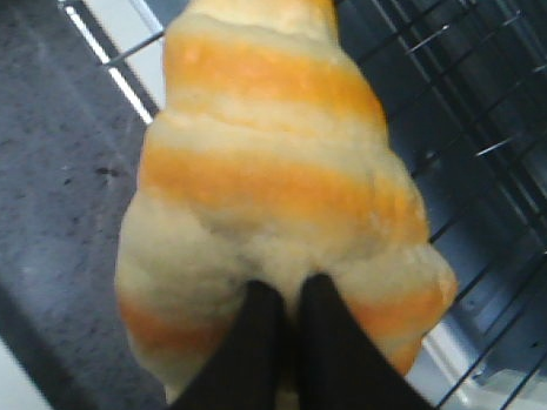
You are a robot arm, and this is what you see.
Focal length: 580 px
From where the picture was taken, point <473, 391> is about 224 millimetres away.
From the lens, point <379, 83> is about 291 millimetres away.
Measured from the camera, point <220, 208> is 111 millimetres away.
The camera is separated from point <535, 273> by 254 millimetres.
